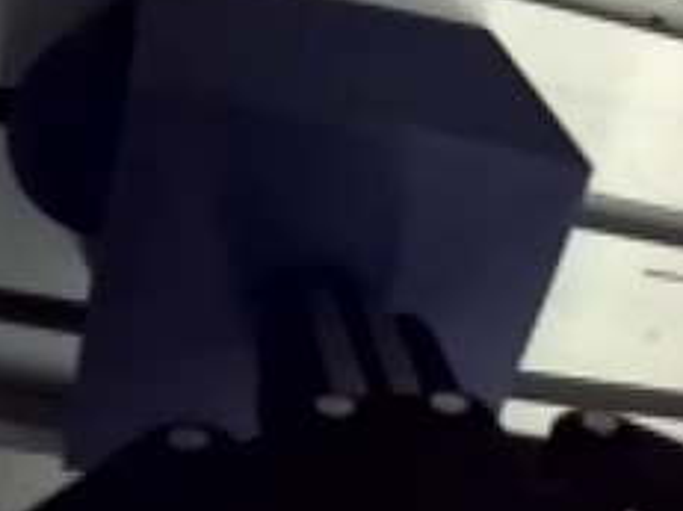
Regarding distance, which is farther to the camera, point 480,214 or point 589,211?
point 589,211

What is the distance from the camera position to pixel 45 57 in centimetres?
22.3

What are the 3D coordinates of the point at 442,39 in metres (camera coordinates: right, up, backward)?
(0.020, 0.042, -0.219)

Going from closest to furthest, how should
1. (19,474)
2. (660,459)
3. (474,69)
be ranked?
1. (660,459)
2. (474,69)
3. (19,474)

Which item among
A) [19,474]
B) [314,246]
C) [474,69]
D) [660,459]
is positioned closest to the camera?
[660,459]

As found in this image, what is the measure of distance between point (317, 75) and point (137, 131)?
0.034 meters

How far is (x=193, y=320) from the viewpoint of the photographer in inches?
7.08

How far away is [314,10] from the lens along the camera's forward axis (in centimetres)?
21.5

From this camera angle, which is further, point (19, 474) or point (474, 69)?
point (19, 474)

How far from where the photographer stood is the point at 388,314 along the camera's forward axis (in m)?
0.167

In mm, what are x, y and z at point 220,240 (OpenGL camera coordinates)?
(-19, 2, -173)

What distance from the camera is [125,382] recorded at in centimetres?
18.4

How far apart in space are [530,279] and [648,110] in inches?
3.37

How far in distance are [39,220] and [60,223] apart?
1.4cm

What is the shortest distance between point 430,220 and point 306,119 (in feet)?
0.085

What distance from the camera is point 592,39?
242mm

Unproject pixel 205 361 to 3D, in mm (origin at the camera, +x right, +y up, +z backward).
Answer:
(-22, -17, -183)

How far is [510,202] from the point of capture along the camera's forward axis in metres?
0.177

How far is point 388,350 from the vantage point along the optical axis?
158 mm

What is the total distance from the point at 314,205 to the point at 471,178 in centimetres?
2.5

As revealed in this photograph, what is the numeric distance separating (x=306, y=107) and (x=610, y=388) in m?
0.157

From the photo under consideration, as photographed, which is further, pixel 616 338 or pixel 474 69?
pixel 616 338

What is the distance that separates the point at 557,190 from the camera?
177 millimetres
